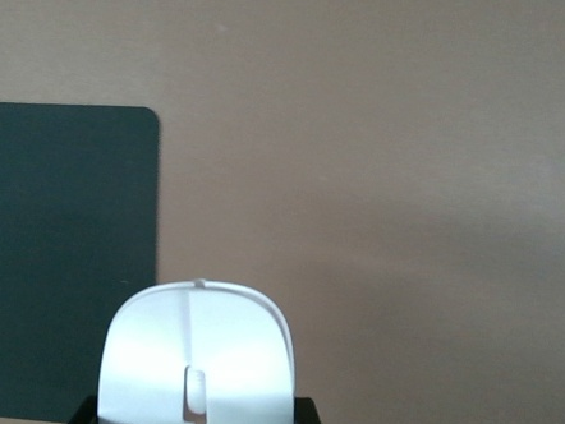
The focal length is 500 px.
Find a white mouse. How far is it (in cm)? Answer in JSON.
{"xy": [197, 419], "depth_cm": 13.9}
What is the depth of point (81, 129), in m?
0.29
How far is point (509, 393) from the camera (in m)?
0.30
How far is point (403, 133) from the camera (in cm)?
28.1
